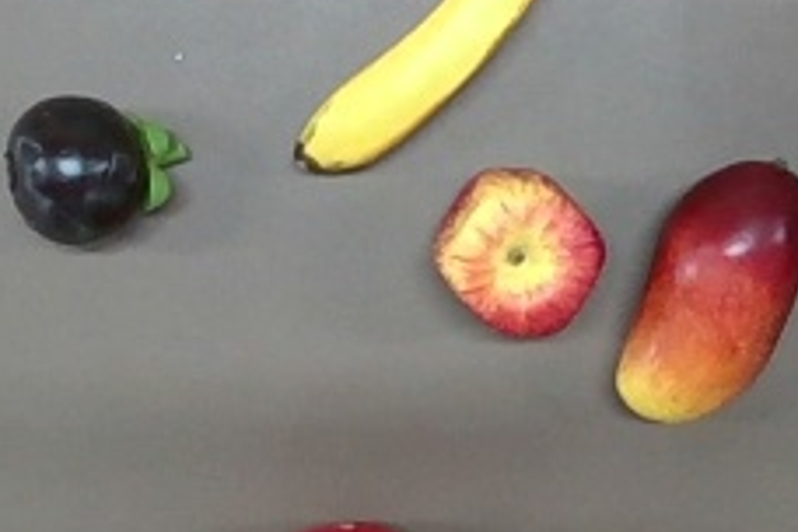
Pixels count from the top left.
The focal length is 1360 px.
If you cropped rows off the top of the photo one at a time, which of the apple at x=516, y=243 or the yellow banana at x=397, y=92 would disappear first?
the yellow banana
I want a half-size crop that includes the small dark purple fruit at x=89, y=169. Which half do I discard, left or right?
right
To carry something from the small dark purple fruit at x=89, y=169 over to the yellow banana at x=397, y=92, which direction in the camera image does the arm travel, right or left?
right
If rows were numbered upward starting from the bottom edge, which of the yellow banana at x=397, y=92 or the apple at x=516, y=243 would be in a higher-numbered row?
the yellow banana
